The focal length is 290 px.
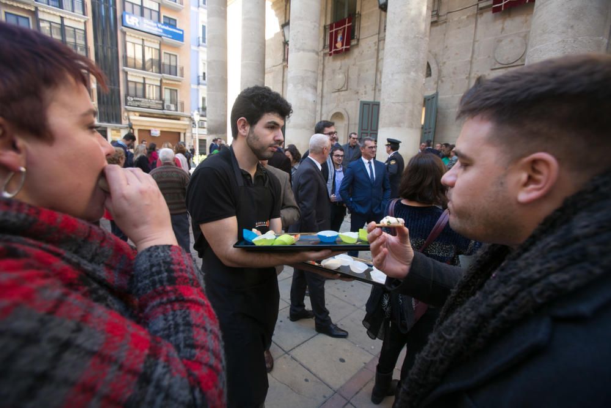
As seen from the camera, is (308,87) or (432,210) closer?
(432,210)

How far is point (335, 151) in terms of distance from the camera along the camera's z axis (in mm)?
5773

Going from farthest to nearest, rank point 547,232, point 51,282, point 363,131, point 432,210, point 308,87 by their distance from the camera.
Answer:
point 363,131
point 308,87
point 432,210
point 547,232
point 51,282

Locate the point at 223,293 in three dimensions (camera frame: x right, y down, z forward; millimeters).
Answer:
(-507, 550, 1798)

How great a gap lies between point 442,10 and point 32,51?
13.3 metres

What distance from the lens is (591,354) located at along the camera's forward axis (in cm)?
55

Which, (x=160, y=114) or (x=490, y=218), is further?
(x=160, y=114)

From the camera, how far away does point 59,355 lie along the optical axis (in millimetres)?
480

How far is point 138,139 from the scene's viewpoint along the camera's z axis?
27.7 m

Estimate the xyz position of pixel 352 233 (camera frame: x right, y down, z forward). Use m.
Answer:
(0.29, 0.18, 1.80)

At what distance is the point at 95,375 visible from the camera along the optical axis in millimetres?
511

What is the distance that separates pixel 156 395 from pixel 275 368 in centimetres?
241

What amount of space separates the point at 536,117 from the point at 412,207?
166 cm

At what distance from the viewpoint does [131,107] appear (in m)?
26.2

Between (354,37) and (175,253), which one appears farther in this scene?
(354,37)

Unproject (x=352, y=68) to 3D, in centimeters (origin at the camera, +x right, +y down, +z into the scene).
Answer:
(217, -621, 1334)

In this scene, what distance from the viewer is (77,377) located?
49cm

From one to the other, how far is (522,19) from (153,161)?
39.2ft

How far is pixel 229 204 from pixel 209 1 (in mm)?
14006

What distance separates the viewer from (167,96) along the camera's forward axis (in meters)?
29.4

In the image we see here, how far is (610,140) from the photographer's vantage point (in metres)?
0.71

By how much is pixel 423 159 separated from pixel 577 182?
1.79 m

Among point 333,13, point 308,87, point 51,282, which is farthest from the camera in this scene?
point 333,13
